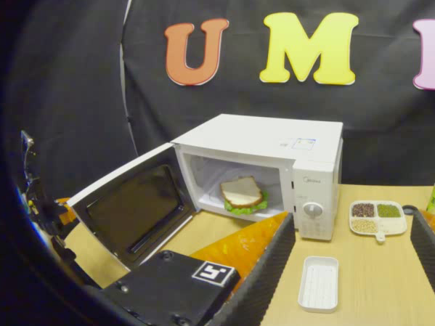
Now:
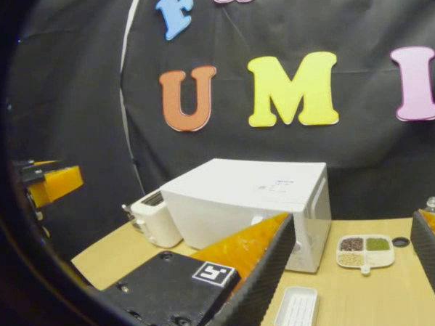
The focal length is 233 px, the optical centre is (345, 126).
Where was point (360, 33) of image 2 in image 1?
[385, 0]
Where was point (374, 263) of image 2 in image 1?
[387, 231]
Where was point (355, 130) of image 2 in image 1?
[371, 92]
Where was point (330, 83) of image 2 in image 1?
[349, 44]
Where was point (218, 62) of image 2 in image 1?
[232, 16]
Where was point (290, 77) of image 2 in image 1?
[309, 34]
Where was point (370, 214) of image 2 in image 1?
[378, 180]
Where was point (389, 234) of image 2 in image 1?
[399, 202]
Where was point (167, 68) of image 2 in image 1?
[174, 21]
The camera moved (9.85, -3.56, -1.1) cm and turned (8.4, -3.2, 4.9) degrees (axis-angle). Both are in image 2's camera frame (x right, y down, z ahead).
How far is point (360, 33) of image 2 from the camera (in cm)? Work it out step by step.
Same point in image 1: (385, 0)
Lens distortion: too large to triangulate
Estimated depth ≈ 84.2 cm
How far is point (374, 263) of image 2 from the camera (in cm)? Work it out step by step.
Same point in image 1: (387, 231)
Lens distortion: too large to triangulate
Estimated depth ≈ 53.1 cm
